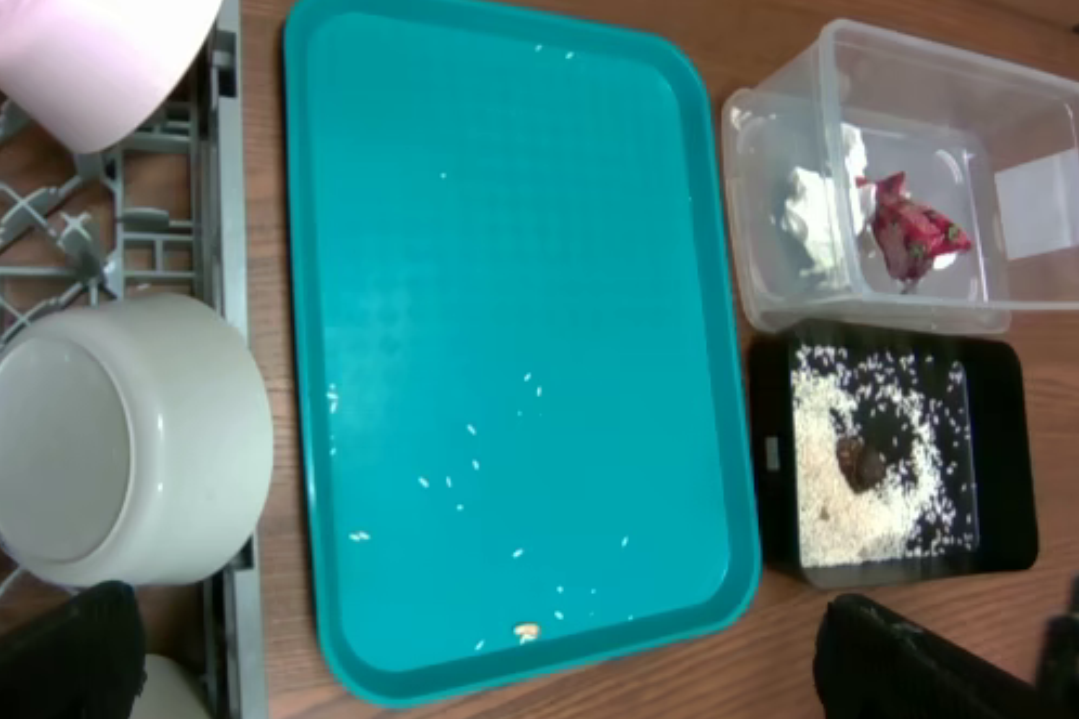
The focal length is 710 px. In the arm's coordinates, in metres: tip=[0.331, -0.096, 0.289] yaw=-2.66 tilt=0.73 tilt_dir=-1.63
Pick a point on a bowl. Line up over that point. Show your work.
Bowl: at (124, 468)
Spot straight below the gripper: (265, 528)
Gap right in the picture ~ -0.049 m
Gap up in the picture ~ 0.021 m
Picture right, in the arm's axes = (cos(yaw), sin(yaw)) = (cos(-2.66), sin(-2.66)) = (-0.886, -0.463)
Picture up, in the arm's axes = (-sin(yaw), cos(yaw)) = (0.463, -0.886)
Move = gap right * picture right + gap up * picture up = -0.049 * (-0.886, -0.463) + 0.021 * (0.463, -0.886) = (0.053, 0.004) m
Target = tip + move = (0.331, -0.096) + (0.053, 0.004) = (0.384, -0.092) m
Length of the move = sqrt(0.053**2 + 0.004**2) = 0.053 m
Lined up already (within 0.02 m)? 0.053 >= 0.02, so no
